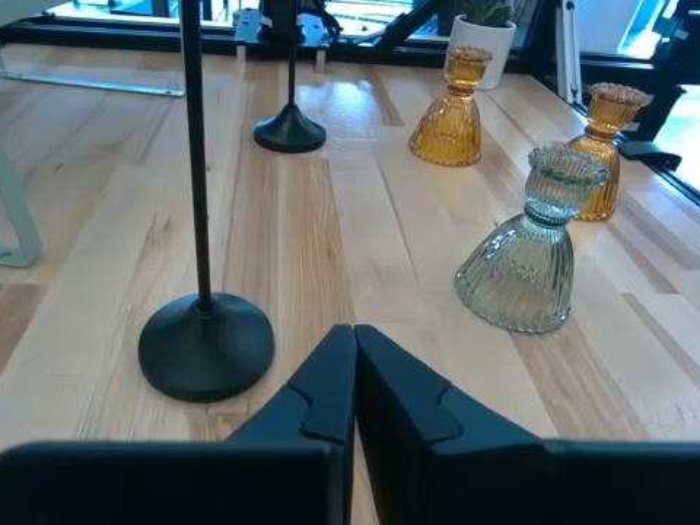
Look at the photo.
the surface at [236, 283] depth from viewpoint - 291 mm
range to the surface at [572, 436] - 236 mm
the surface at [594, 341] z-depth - 290 mm
